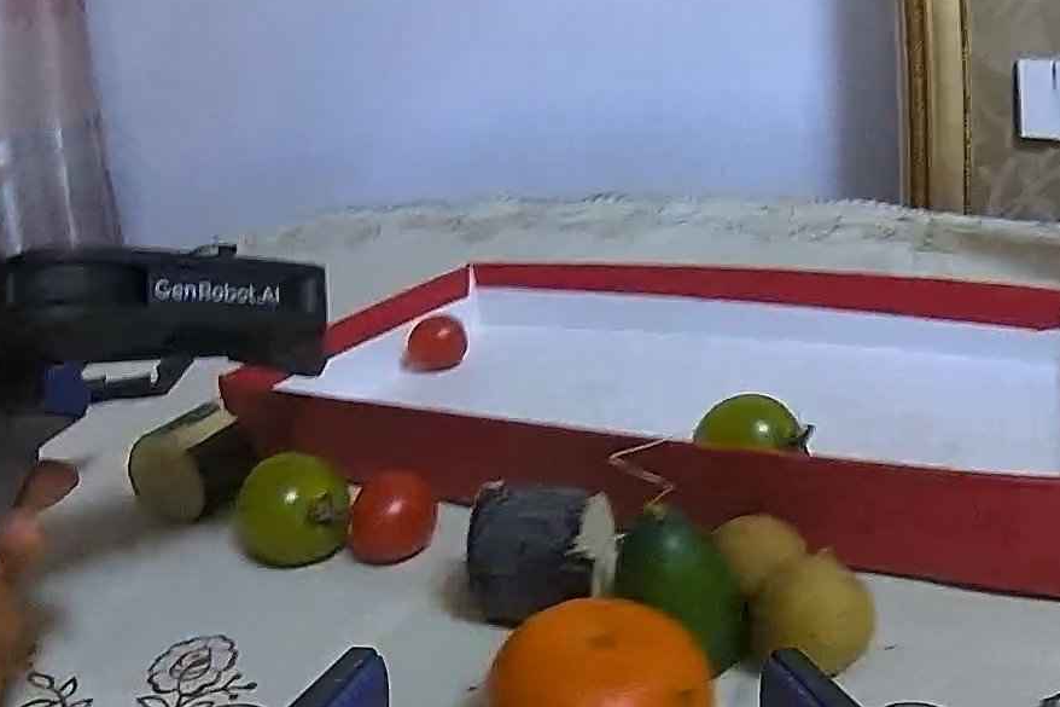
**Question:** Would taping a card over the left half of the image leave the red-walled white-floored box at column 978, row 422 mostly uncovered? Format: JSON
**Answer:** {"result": "yes"}

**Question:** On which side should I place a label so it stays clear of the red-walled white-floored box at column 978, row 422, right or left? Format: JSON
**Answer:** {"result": "left"}

